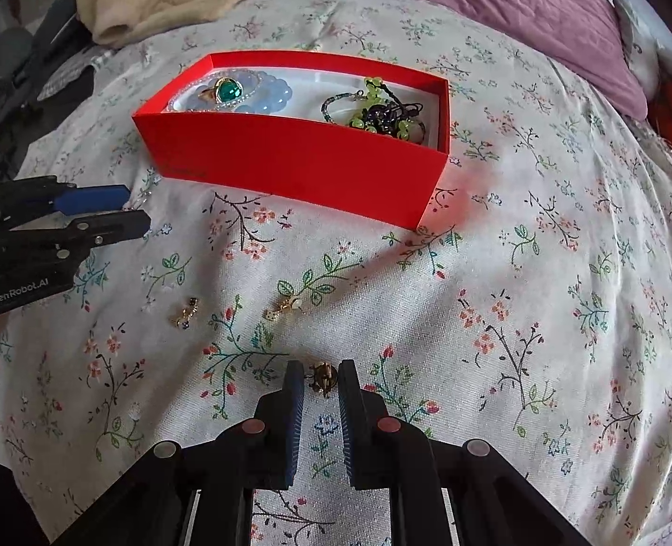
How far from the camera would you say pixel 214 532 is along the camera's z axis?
3.6 centimetres

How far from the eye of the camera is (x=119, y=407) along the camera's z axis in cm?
10.6

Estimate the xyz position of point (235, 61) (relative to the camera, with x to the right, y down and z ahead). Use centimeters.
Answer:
(-7.5, -16.8, 17.4)

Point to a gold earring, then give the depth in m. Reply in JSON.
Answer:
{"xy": [321, 378], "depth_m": 0.121}

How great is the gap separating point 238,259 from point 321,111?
10.3 cm

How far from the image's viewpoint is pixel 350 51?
26.0 centimetres

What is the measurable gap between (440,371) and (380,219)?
88 millimetres

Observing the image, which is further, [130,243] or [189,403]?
[130,243]

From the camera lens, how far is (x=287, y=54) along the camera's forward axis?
0.17 meters

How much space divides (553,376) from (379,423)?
0.394 feet

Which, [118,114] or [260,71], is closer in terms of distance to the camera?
[260,71]

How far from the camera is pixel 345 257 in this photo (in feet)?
0.50

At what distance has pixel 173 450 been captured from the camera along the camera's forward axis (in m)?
0.06

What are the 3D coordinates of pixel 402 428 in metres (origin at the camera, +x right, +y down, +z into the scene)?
(0.019, 0.043, 0.072)

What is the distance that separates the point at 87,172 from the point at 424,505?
31.7 centimetres

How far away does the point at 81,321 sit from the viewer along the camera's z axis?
12.6 cm

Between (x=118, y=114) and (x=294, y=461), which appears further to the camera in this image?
(x=118, y=114)

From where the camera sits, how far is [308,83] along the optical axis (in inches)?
6.81
